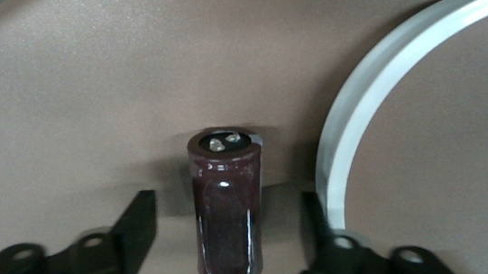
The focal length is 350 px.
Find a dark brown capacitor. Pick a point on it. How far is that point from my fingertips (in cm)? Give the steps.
Where the fingertips would meet: at (227, 218), depth ≈ 16.4 cm
Dark brown capacitor: at (225, 213), depth ≈ 13.1 cm
Ahead = object depth - fingertip depth = 13.1 - 16.4 = -3.3 cm
Right of the fingertips ≈ 0.2 cm
Down from the fingertips ≈ -1.5 cm
Total distance = √(ahead² + right² + down²) = √((-3.3)² + 0.2² + (-1.5)²) = 3.6 cm
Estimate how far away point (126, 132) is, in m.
0.154
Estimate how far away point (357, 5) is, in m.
0.139
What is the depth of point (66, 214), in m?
0.165
